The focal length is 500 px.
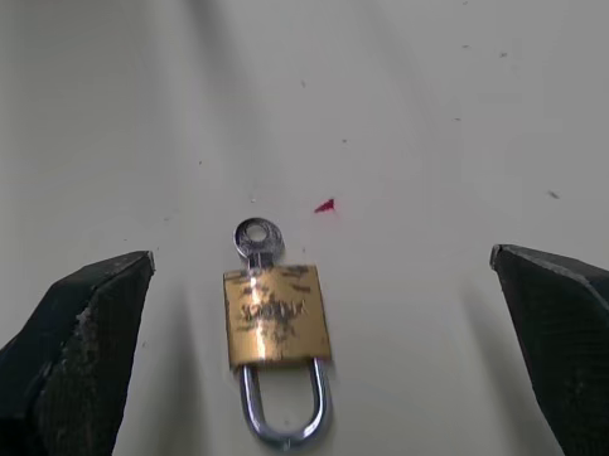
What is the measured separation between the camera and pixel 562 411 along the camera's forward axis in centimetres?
8.1

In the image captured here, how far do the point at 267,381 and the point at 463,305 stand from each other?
56 millimetres

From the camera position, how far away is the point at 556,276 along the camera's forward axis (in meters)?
0.08

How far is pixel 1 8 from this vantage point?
16.7 cm

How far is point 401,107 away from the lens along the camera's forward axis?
0.16m

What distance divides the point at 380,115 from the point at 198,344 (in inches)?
3.60

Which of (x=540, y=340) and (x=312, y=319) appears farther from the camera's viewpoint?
(x=312, y=319)

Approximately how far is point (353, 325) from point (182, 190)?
6.1cm

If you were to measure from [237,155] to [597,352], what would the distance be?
0.11m

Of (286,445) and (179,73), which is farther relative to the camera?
(179,73)

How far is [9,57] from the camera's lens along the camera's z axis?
158 millimetres

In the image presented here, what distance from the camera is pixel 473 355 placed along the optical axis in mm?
129

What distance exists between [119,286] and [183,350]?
46 millimetres

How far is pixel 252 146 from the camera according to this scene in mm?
152

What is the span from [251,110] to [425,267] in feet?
0.24

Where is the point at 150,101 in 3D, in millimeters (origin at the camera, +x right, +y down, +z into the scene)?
(-49, -41, 155)

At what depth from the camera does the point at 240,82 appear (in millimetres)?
162

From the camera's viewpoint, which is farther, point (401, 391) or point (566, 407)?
point (401, 391)

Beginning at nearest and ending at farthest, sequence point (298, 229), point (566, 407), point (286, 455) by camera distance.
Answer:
point (566, 407) < point (286, 455) < point (298, 229)

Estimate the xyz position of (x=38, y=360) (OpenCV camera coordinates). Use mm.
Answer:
(-33, 17, 60)

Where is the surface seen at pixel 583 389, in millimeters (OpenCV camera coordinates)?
(41, 24, 76)

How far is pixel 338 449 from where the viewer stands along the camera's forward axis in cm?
11.5

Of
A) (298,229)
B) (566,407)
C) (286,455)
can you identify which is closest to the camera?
(566,407)
